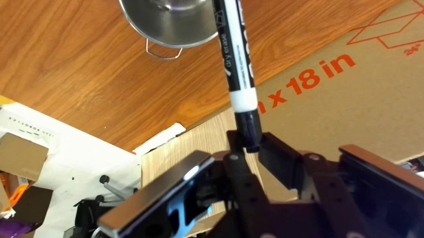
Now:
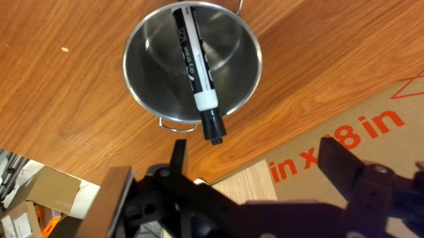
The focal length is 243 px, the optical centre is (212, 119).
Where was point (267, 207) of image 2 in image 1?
on the gripper
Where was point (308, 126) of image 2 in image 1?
[277, 70]
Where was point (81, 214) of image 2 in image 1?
[49, 184]
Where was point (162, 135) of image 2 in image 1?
[143, 74]
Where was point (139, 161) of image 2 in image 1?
[120, 102]
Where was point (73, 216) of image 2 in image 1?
[39, 186]
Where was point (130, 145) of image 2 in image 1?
[111, 84]
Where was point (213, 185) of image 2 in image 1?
[190, 130]
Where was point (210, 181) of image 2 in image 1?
[188, 125]
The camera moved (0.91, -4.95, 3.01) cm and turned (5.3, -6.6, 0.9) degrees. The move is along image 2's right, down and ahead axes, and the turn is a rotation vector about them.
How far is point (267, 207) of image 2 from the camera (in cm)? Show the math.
Same point in image 1: it moves with the camera, so can't triangulate
Depth by eye ≈ 9.2 cm
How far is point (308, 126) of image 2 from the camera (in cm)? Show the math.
Same point in image 1: (277, 70)
Lens distortion: small
Without the rotation = (277, 70) rotated by (-5.3, 6.6, -0.9) degrees = (306, 90)
Parallax in y = 90 − 126 = -36 px
Pixels from centre = 90 − 119 = -29 px
Depth = (focal length × move down − pixels from centre × move ahead) / parallax = (243 × (-4.95) − (-29) × 3.01) / (-36) = (-1202.85 − (-87.29)) / (-36) = -1115.56 / (-36) = 31.0 cm
